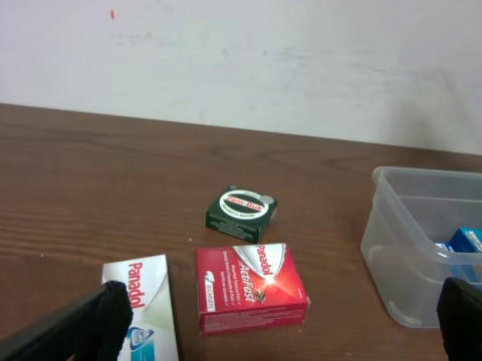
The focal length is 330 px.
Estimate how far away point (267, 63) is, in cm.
55.5
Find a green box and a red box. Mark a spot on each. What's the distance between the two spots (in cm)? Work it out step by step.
Green box: pixel (239, 215), depth ≈ 35.7 cm
Red box: pixel (252, 297), depth ≈ 26.1 cm
Offset in the image plane ≈ 6.0 cm
Depth offset = 35.7 - 26.1 = 9.6 cm
Total distance = √(offset in the image plane² + depth offset²) = √(6.0² + 9.6²) = 11.3 cm
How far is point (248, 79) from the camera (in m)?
0.567
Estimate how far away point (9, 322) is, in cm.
24.4
